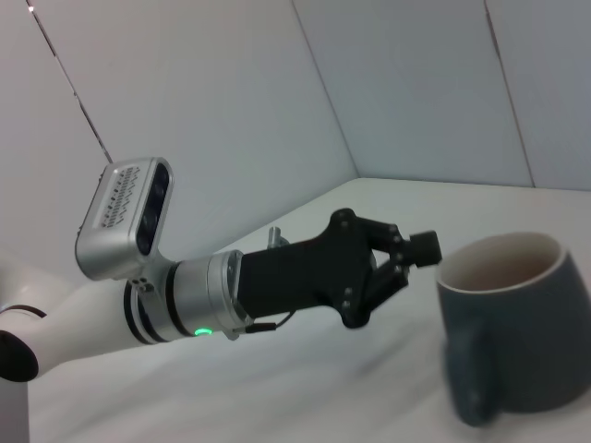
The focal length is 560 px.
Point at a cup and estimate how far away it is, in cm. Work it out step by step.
Pixel: (517, 341)
Opposite edges: (506, 233), (527, 413)
Size in the image = √((527 - 506)² + (413 - 233)²) = 181 px
Real size ≈ 11.2 cm
Depth = focal length × real size / size in the image = 560 × 11.2 / 181 = 34.7 cm
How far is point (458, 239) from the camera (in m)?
0.609
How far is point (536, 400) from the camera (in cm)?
33.5
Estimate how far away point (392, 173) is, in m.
0.904
